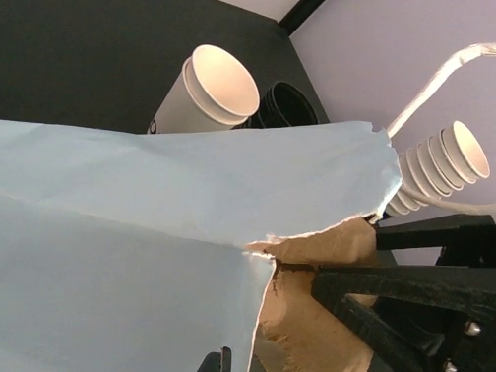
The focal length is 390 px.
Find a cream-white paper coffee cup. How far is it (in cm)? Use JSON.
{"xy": [220, 84], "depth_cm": 42.9}
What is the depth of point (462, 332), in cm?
14.7
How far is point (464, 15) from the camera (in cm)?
64.9
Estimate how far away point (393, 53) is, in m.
0.738
